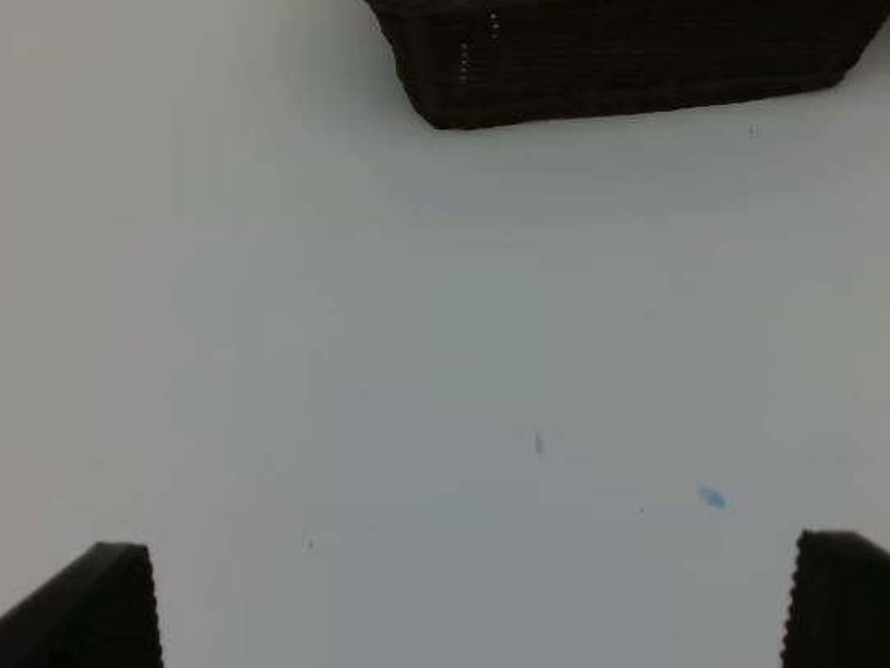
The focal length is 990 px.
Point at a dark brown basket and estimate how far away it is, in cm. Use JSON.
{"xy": [629, 50], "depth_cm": 50.2}
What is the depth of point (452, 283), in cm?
49.4
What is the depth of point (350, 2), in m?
0.631
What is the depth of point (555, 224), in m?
0.514
